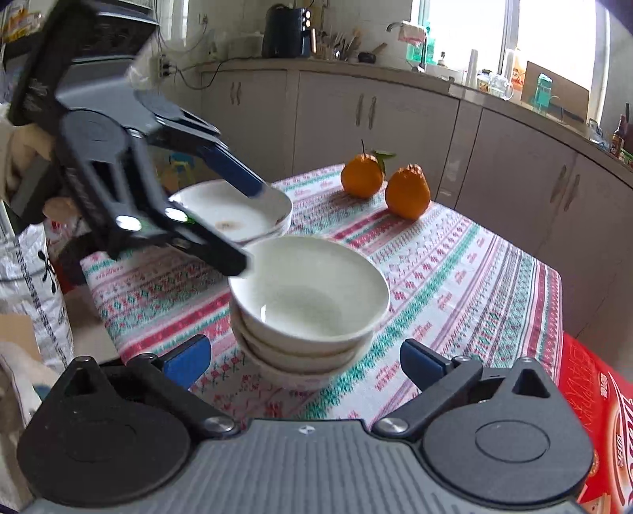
What depth would a depth sensor at the camera report for the plate @ (237, 212)?
Options: 26.0 inches | 17.5 inches
Answer:
17.5 inches
How far apart, point to point, are point (165, 252) and the plate @ (237, 212)?
Options: 5.3 inches | 2.8 inches
Answer:
5.3 inches
Depth check: is point (410, 271) in front of point (171, 225) from the camera's point of view?
Options: Yes | No
Answer:
No
